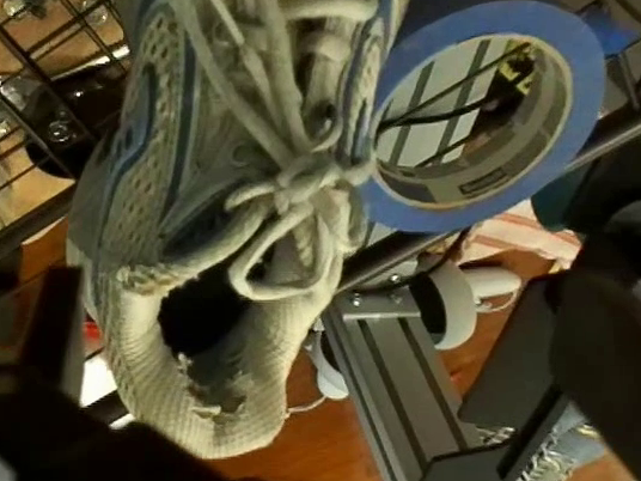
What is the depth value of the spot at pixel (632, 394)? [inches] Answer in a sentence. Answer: From the lens, the spot at pixel (632, 394) is about 6 in away.
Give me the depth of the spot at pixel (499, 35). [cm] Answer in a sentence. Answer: Along the camera's viewing axis, the spot at pixel (499, 35) is 33 cm out.
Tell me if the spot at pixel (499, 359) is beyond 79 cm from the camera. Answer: no
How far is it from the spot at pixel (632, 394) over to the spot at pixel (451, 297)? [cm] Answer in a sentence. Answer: The 3D distance between the spot at pixel (632, 394) and the spot at pixel (451, 297) comes to 73 cm.
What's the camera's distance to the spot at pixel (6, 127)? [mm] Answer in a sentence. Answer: Seen from the camera, the spot at pixel (6, 127) lies at a depth of 651 mm.
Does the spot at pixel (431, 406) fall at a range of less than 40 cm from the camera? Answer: no
